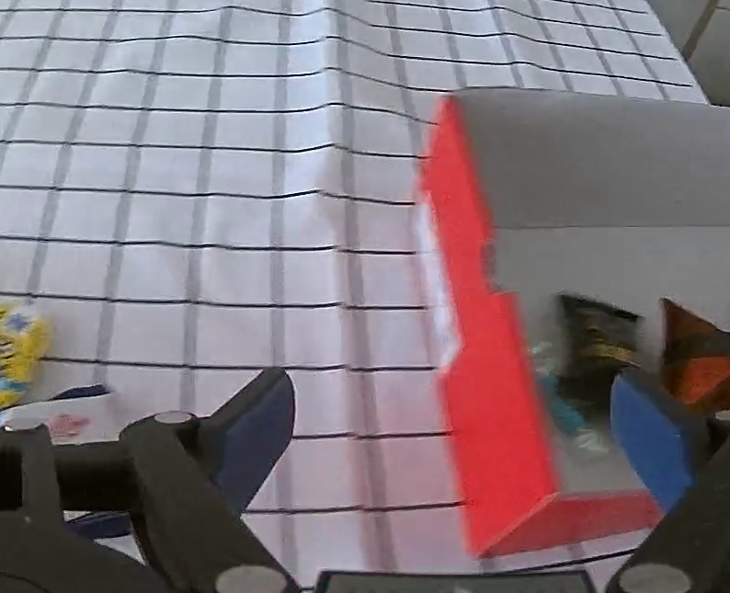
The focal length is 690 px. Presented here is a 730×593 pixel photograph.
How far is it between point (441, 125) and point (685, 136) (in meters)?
0.159

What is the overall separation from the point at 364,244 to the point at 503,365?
161 millimetres

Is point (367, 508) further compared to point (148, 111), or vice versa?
point (148, 111)

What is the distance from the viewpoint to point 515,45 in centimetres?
53.7

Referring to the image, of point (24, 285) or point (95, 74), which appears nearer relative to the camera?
point (24, 285)

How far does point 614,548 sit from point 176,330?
25.3cm

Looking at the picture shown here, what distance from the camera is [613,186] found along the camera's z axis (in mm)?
403

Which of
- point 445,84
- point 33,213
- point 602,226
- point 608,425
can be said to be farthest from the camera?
point 445,84

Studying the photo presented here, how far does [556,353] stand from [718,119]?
173mm

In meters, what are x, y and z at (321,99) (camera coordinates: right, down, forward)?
(-0.032, -0.133, 0.457)

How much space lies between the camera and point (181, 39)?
1.585 feet

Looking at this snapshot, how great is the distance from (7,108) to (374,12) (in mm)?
304

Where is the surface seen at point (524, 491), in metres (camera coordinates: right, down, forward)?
(0.058, 0.075, 0.248)

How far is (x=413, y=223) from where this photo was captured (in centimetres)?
42.0

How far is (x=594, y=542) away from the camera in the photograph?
32.0cm

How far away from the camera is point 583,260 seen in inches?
16.53

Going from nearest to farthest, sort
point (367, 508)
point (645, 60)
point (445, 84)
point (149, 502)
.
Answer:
point (149, 502) → point (367, 508) → point (445, 84) → point (645, 60)

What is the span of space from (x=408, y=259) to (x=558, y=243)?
3.90 inches

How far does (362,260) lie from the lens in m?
0.400

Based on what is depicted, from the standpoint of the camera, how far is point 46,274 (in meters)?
0.363

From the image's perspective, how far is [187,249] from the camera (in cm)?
38.6

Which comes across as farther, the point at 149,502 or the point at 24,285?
the point at 24,285

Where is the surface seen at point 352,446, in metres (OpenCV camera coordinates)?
(-0.007, 0.074, 0.337)
